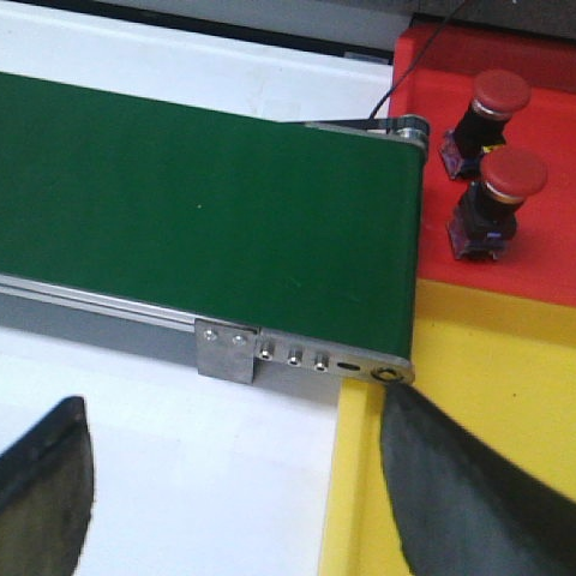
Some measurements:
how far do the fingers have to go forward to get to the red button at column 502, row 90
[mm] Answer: About 313mm.
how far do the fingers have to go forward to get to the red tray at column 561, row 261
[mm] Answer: About 289mm.
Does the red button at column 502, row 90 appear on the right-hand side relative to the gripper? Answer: Yep
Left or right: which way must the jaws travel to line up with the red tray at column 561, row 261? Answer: I'd say right.
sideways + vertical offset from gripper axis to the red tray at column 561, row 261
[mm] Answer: You'd move 221mm to the right and 64mm down.
